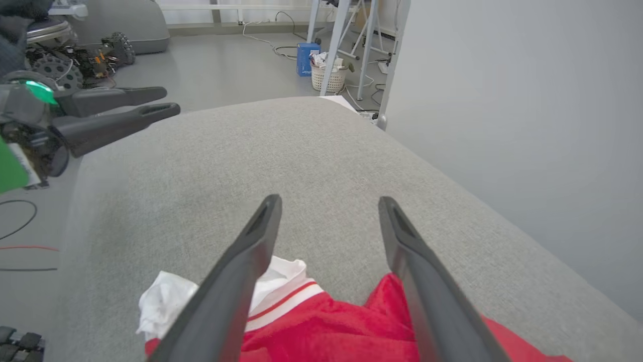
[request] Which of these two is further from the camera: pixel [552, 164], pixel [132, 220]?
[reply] pixel [552, 164]
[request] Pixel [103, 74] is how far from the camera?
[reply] about 168.1 cm
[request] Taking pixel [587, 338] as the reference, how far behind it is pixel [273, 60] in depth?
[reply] about 189.2 cm
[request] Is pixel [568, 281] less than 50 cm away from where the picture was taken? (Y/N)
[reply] Y
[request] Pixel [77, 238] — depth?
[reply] about 26.9 cm
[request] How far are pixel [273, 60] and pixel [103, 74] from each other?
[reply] about 123.5 cm
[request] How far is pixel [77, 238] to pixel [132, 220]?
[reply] about 6.2 cm
